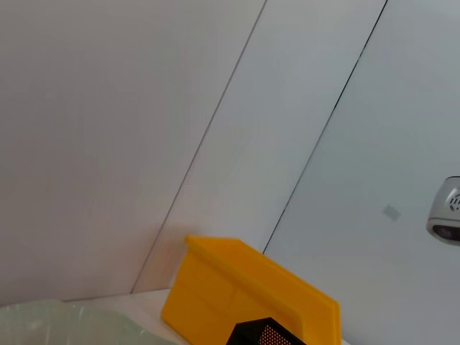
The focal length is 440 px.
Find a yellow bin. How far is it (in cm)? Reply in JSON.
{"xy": [227, 285], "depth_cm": 53.7}
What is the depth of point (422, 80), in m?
0.861
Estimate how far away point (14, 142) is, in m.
0.392
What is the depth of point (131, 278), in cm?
61.3
